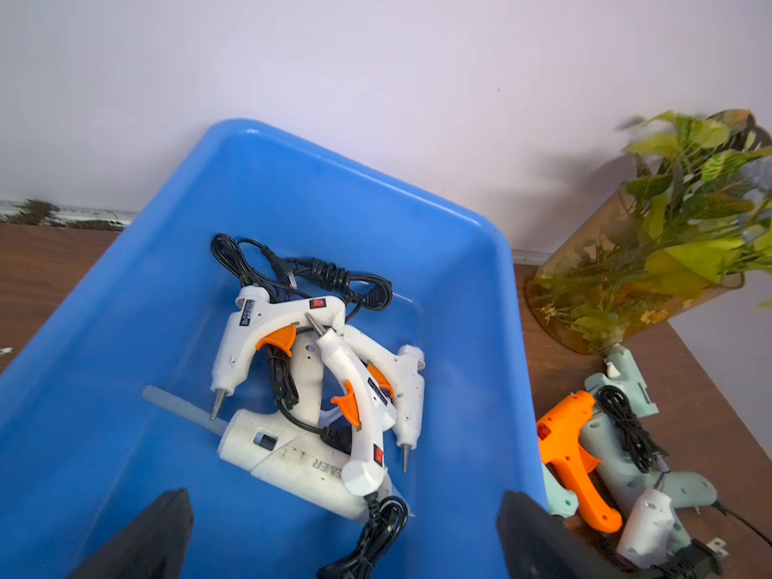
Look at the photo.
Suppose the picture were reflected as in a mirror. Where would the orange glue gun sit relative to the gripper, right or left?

left

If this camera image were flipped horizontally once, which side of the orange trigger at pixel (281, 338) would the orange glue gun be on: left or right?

left

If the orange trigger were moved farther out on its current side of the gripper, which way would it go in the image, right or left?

left

